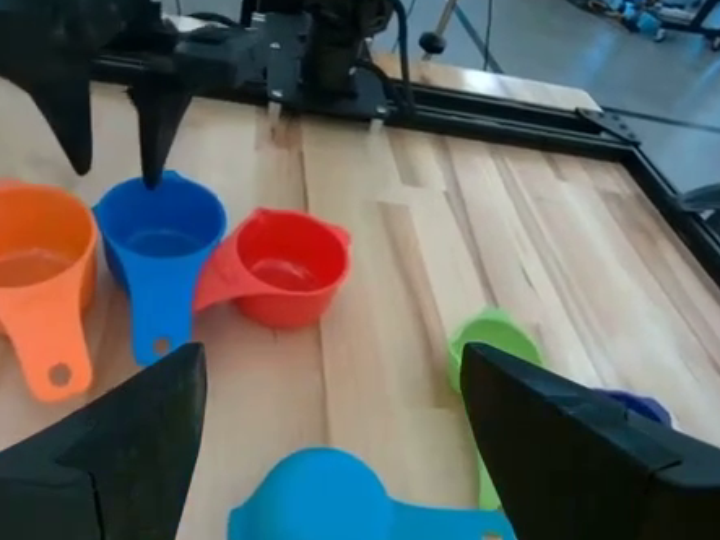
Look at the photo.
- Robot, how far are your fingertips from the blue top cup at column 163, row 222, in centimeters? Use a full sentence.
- Measured from the fingertips, the blue top cup at column 163, row 222 is 29.4 cm away.
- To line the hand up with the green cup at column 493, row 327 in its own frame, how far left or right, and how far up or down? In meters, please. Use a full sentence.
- The alignment correction needed for the green cup at column 493, row 327 in the gripper frame is 0.123 m to the right and 0.101 m down.
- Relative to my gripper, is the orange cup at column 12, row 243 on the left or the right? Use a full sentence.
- Compared with the jaws, the orange cup at column 12, row 243 is off to the left.
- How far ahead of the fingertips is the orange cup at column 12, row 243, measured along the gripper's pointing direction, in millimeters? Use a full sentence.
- Projected onto the approach axis, the distance from the fingertips to the orange cup at column 12, row 243 comes to 231 mm.
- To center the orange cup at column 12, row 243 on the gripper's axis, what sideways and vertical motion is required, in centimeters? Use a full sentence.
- The alignment correction needed for the orange cup at column 12, row 243 in the gripper's frame is 19.3 cm to the left and 4.6 cm down.
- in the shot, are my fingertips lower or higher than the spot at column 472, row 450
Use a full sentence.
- The fingertips are higher in the shot.
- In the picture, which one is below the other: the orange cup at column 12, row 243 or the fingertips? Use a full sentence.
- In the picture, the fingertips are below the orange cup at column 12, row 243.
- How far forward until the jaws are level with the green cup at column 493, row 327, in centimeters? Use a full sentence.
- Only counting the approach direction, the green cup at column 493, row 327 is forward of the fingertip plane by 21.9 cm.
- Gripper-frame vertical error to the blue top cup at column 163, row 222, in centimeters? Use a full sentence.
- The TCP, moving up or down in the tool frame to center on the blue top cup at column 163, row 222, needs to go 4.3 cm down.
